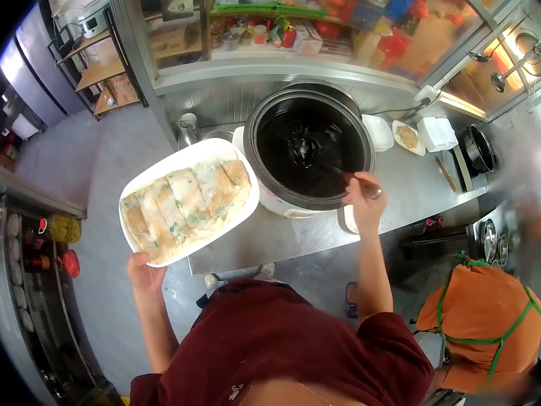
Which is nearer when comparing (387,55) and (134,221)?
(134,221)

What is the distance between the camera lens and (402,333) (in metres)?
0.218

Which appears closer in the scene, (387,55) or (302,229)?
(302,229)

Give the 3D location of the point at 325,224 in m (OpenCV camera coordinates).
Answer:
(0.187, 0.075, 0.694)

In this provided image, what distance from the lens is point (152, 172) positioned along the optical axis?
0.307 meters

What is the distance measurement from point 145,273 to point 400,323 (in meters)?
0.426

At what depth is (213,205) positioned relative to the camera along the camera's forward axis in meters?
0.310

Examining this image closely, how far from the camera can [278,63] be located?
50.5 centimetres

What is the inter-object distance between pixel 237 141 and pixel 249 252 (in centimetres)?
33.8

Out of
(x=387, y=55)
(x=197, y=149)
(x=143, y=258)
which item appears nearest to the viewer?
(x=143, y=258)

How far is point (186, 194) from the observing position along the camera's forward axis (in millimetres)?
300

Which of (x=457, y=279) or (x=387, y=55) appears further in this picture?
(x=387, y=55)

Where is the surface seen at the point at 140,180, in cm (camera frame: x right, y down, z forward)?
(-21.9, -3.7, 29.8)

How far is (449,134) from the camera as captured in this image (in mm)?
799

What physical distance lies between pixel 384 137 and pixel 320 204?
22.30 inches

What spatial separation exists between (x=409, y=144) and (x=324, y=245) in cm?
68.1

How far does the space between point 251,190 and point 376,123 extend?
0.700 m

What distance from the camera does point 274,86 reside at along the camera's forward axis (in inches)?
23.41

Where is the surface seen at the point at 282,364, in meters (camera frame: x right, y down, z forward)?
(0.009, 0.177, 0.178)

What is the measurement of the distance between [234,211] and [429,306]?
805 mm

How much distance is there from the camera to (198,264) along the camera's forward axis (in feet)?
1.924

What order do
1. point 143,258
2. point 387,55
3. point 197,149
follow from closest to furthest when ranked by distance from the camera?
point 143,258 → point 197,149 → point 387,55

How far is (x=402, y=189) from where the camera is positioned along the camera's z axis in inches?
31.38
